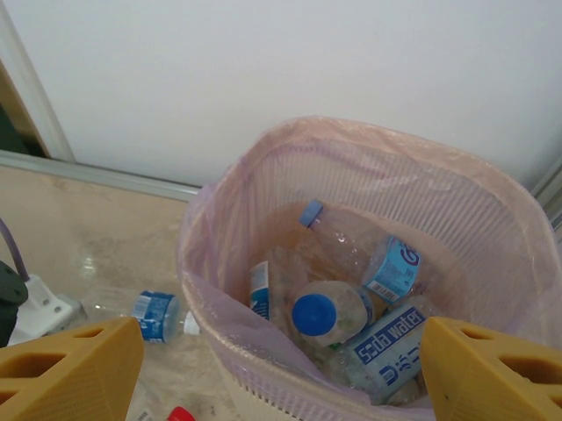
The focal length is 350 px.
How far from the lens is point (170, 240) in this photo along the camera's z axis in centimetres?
59.7

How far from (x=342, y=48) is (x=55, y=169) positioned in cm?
60.6

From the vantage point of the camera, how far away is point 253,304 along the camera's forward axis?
347mm

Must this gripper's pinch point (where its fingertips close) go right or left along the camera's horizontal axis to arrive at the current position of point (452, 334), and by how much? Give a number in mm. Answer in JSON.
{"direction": "right", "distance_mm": 39}

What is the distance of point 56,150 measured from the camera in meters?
0.789

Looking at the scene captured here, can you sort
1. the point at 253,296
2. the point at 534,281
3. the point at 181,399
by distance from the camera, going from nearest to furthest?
1. the point at 534,281
2. the point at 253,296
3. the point at 181,399

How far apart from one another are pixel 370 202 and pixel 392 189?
0.091ft

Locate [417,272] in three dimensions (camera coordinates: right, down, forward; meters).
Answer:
(0.146, 0.068, 0.363)

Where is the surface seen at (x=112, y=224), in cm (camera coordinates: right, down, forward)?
(-29.5, 3.0, 61.3)

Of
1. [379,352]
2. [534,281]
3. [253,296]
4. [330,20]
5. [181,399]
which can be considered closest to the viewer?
[534,281]

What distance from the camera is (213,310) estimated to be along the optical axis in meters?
0.193

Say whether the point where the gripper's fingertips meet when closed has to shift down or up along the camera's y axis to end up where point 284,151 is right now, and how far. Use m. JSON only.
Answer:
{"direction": "up", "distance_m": 0.089}

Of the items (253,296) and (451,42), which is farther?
(451,42)

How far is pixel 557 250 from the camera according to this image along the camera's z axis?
24.3 centimetres

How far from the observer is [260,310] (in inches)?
13.24

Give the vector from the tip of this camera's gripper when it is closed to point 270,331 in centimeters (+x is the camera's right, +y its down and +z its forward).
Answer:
(-0.6, 3.7, 10.6)

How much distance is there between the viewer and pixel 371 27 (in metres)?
0.478

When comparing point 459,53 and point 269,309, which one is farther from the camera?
point 459,53

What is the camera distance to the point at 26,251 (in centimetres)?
56.3

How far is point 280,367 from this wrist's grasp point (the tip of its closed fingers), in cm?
9.3

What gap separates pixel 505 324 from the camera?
0.257 metres

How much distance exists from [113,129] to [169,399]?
536 mm

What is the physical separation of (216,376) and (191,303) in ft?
1.007

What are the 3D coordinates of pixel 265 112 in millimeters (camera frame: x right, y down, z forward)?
(-23, -169, 610)

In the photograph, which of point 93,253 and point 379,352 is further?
point 93,253

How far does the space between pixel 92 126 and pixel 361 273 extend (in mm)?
643

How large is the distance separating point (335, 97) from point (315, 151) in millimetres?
260
